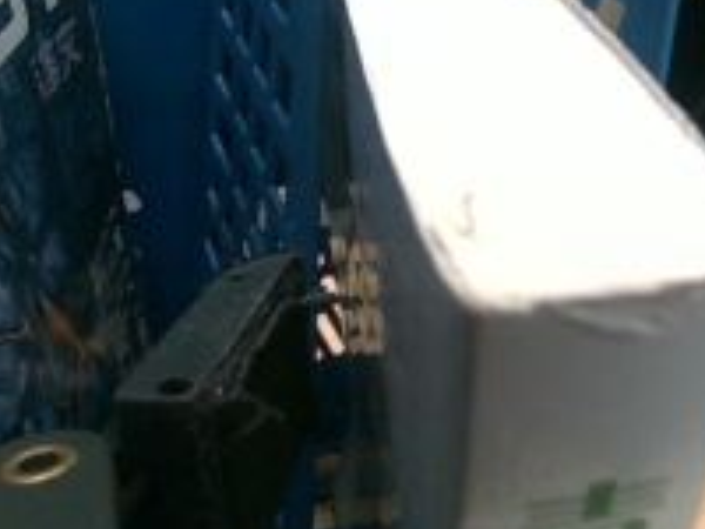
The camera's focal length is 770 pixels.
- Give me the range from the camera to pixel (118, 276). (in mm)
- Its depth is about 223 millimeters.
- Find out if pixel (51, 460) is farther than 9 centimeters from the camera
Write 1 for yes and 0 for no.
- 0
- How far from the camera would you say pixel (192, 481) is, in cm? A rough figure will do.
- 7 centimeters, roughly.
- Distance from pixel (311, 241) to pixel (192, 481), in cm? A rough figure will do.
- ~8 centimeters
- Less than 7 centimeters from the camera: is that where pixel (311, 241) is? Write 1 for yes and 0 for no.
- 0
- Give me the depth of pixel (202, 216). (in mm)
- Its depth is about 248 millimeters.
